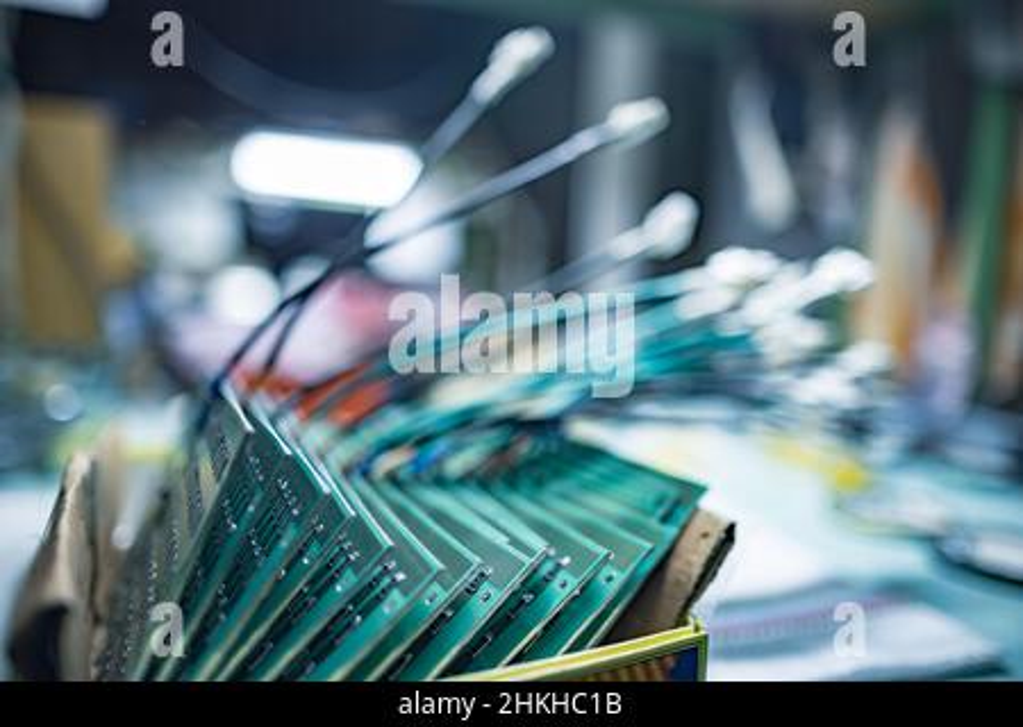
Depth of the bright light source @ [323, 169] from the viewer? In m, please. 1.82 m
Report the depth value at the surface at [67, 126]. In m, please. 1.34 m
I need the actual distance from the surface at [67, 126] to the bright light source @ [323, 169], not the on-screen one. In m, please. 0.55 m
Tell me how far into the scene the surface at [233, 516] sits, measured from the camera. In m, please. 0.33 m
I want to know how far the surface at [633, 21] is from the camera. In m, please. 1.79 m
